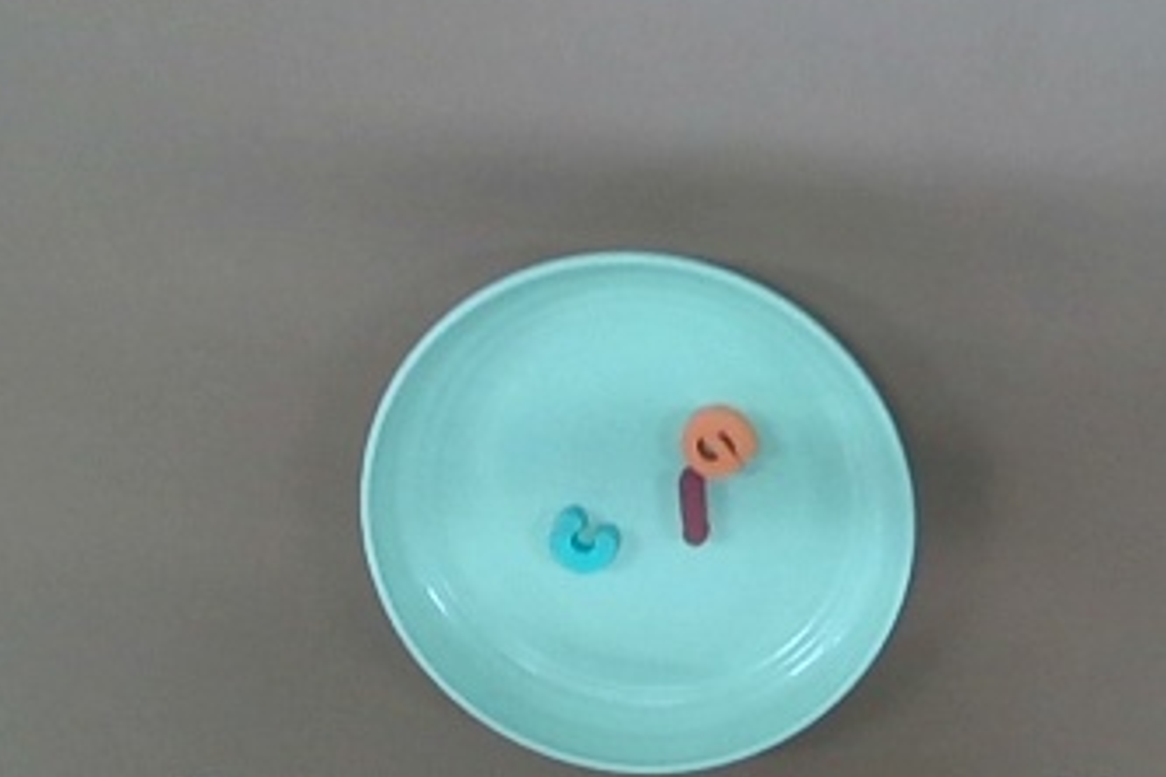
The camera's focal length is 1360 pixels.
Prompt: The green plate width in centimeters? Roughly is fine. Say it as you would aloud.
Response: twenty centimetres

